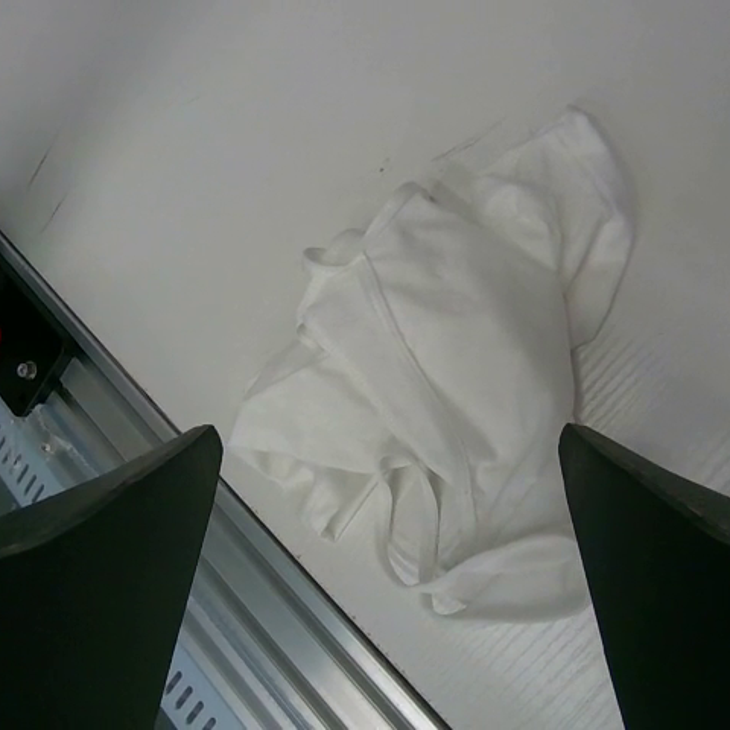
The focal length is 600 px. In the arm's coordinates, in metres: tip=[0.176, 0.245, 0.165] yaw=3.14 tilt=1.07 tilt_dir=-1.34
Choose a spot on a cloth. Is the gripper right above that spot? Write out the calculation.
Cloth: pixel (418, 391)
Where the gripper would land: (507, 449)
Gap right in the image ≈ -0.036 m
Gap up in the image ≈ 0.027 m
Image right, in the arm's axes = (cos(yaw), sin(yaw)) = (cos(3.14), sin(3.14)) = (-1.000, 0.002)
Image up, in the arm's axes = (-sin(yaw), cos(yaw)) = (-0.002, -1.000)
Move = gap right × image right + gap up × image up = -0.036 × (-1.000, 0.002) + 0.027 × (-0.002, -1.000) = (0.036, -0.027) m
New position = tip + move = (0.176, 0.245) + (0.036, -0.027) = (0.212, 0.218) m
Length of the move = √(0.036² + (-0.027)²) = 0.045 m
Lined up (within 0.02 m)? 0.045 ≥ 0.02, so no
